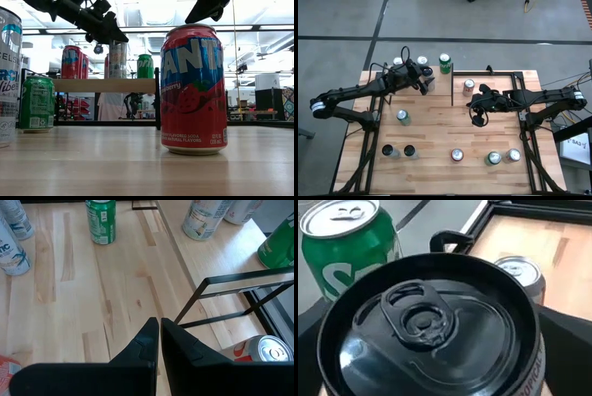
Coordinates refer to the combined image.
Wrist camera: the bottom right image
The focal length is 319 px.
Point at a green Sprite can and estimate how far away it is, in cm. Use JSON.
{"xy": [348, 243], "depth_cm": 19.1}
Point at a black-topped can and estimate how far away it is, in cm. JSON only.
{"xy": [428, 342], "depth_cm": 7.5}
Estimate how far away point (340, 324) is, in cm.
8.8
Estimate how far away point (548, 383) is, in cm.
9.2
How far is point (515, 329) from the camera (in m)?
0.08
